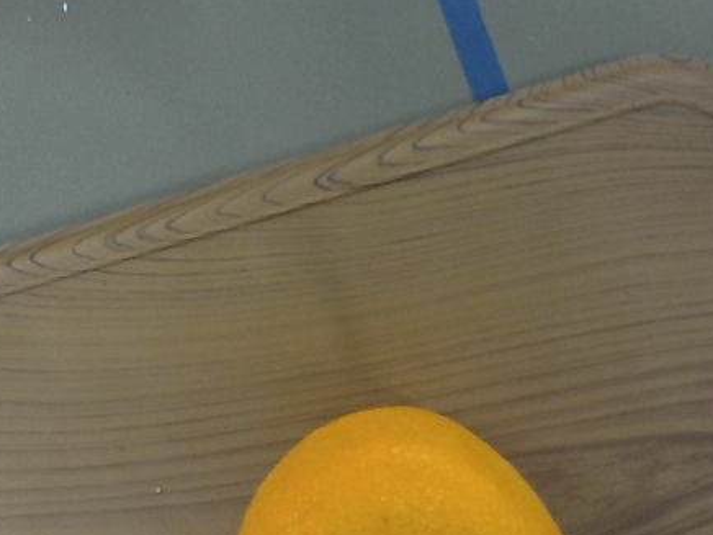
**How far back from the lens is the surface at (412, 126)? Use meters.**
That's 0.21 m.

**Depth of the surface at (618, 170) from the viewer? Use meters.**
About 0.20 m from the camera.

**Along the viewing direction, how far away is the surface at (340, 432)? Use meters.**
Around 0.17 m.

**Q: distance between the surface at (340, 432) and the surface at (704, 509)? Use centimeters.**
They're about 10 cm apart.

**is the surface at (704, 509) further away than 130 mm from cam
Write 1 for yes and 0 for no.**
1

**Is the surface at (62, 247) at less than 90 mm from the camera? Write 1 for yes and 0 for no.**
0

